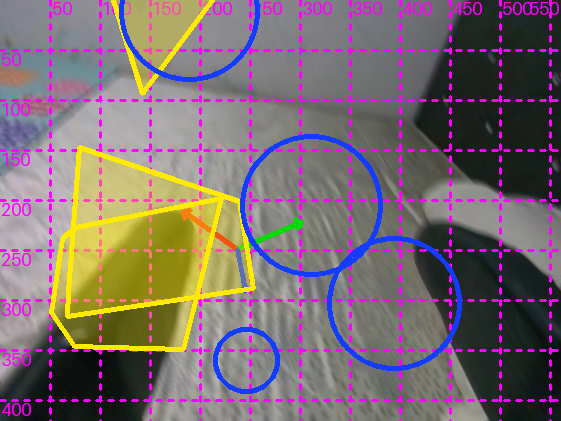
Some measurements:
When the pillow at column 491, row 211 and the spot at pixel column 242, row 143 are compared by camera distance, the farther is the spot at pixel column 242, row 143.
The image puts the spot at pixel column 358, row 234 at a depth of 77.0 centimetres.
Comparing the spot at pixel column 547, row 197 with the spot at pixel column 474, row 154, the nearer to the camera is the spot at pixel column 547, row 197.
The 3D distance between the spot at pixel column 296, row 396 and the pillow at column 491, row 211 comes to 52.3 centimetres.
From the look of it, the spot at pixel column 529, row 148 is 95.5 centimetres from the camera.
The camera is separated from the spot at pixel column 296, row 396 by 44.7 centimetres.
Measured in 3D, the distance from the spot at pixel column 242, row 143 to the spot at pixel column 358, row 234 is 44.2 centimetres.
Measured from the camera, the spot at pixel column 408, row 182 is 104.0 centimetres away.
